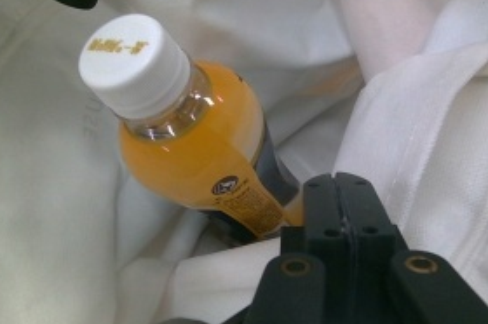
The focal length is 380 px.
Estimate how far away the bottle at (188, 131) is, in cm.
14.5
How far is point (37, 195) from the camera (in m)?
0.181
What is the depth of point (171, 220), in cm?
23.0
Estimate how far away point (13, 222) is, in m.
0.173
